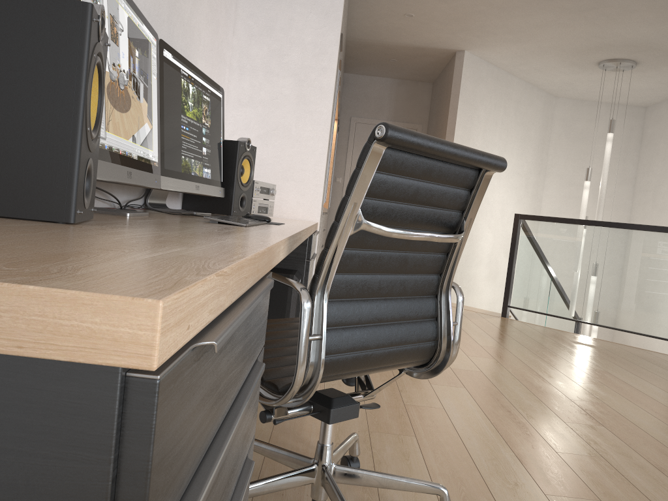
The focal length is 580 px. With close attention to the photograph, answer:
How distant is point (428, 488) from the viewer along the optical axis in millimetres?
1486

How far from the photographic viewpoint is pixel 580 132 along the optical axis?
7824 mm

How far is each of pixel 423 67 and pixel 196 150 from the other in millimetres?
5520

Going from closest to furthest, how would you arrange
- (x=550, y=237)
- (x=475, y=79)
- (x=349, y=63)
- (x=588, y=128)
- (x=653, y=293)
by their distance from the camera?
(x=653, y=293) < (x=550, y=237) < (x=475, y=79) < (x=349, y=63) < (x=588, y=128)

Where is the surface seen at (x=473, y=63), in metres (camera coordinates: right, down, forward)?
(1.53, -2.05, 6.34)

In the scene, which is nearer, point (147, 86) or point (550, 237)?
point (147, 86)

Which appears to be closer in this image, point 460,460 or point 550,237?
point 460,460

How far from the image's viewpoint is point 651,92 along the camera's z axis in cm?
703

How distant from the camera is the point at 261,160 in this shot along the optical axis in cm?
332

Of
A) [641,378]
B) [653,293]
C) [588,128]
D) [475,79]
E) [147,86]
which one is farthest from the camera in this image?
[588,128]

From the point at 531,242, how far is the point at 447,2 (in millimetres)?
2277

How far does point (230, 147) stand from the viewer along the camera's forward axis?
252 cm

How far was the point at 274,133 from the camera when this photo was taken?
130 inches

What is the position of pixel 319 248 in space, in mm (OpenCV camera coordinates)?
(-110, -12, 4327)

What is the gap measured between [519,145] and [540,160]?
62 cm

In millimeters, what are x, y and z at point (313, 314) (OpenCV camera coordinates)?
(-42, 129, 1177)

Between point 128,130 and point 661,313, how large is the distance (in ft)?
14.9

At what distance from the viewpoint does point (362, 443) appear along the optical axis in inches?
81.8

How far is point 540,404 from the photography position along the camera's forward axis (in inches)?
111

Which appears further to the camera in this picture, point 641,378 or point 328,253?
point 641,378

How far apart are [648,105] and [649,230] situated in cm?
384

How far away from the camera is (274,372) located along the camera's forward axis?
1.31 metres

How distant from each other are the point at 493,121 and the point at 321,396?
595cm
